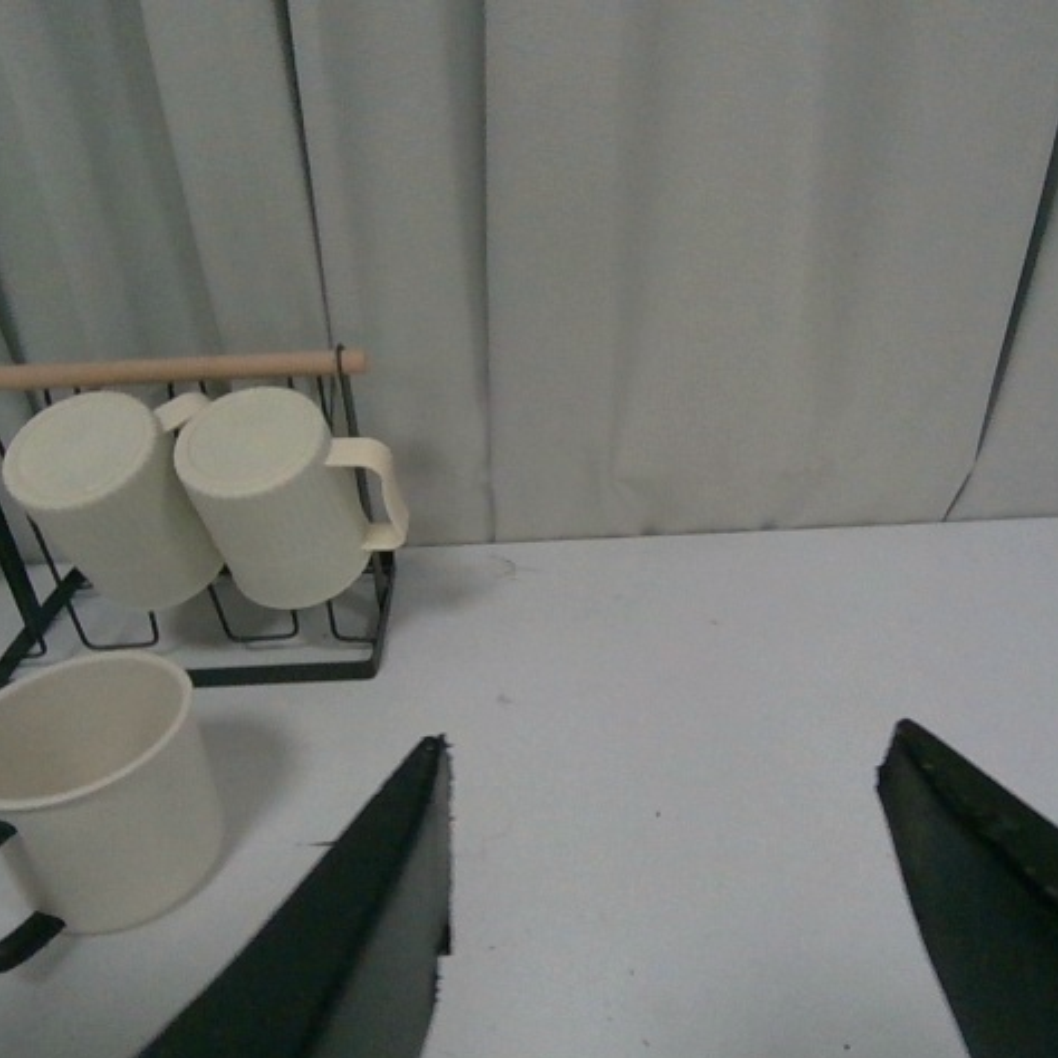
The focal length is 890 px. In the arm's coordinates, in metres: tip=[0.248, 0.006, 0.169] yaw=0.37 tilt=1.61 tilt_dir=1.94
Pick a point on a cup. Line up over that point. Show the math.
Cup: at (85, 791)
Spot straight below the gripper: below the image
Error right in the image: about -0.187 m
Error up in the image: about 0.167 m
Image right, in the arm's axes = (cos(yaw), sin(yaw)) = (cos(0.37), sin(0.37)) = (0.932, 0.362)
Image up, in the arm's axes = (-sin(yaw), cos(yaw)) = (-0.362, 0.932)
Move = error right * image right + error up * image up = -0.187 * (0.932, 0.362) + 0.167 * (-0.362, 0.932) = (-0.235, 0.088) m
Target = tip + move = (0.248, 0.006) + (-0.235, 0.088) = (0.013, 0.094) m
Length of the move = sqrt((-0.235)^2 + 0.088^2) = 0.251 m
Lined up before moving (within 0.02 m)? 0.251 >= 0.02, so no
